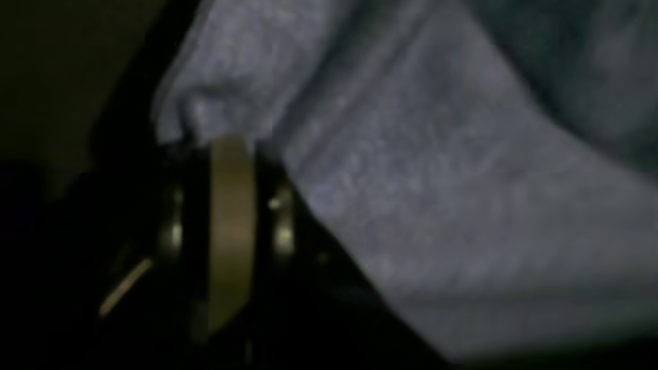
[request] how far past the spot at 51,117 is the spot at 625,112, depth-wise
Use metres. Number only.
[reply] 0.029
[request] Tell me the distance between the camera and the spot at 20,134. Use metres. Number only.
[reply] 0.161
[request] Could you figure out which of the spot at 3,53 and the spot at 622,122 is farther away?
[reply] spot at 622,122
[request] Along the viewing direction, how far away is the spot at 65,44, in metres? Number only.
[reply] 0.174
[request] Give me the range from the camera to the spot at 18,25. Use metres. Number only.
[reply] 0.171
[request] How far apart are the spot at 51,117 and the spot at 622,122 in real space, point to point, in metres? Number only.
[reply] 0.184
